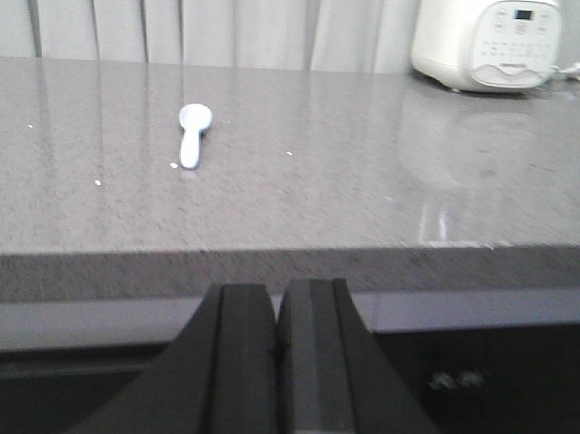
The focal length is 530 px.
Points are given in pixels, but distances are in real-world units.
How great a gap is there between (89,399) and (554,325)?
0.398 meters

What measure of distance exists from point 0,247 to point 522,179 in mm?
477

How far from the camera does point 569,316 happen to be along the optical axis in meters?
0.483

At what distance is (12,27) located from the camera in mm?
864

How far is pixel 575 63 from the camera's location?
3.483 ft

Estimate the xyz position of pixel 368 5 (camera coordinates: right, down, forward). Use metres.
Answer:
(0.144, -0.386, 0.952)

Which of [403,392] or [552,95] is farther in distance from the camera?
[552,95]

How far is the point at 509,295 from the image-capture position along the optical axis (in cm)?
45.6

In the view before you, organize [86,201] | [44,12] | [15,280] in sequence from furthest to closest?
[44,12] → [86,201] → [15,280]

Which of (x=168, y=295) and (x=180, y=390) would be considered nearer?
(x=180, y=390)

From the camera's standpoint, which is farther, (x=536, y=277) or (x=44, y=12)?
(x=44, y=12)

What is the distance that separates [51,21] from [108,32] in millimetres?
92

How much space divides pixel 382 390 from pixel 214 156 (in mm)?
475

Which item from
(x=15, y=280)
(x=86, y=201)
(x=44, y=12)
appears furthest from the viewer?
(x=44, y=12)

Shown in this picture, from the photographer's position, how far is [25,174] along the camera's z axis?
1.517ft

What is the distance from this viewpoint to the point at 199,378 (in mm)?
84

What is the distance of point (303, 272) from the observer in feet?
1.307

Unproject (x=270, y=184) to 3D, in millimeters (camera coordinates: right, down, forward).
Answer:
(-18, -30, 486)

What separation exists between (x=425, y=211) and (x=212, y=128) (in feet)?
0.927

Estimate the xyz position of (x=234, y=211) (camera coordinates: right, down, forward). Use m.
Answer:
(-0.045, -0.005, 0.433)

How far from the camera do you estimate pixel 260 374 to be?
0.287ft

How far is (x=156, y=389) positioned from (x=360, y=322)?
0.040 m

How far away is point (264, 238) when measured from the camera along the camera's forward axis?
1.299ft
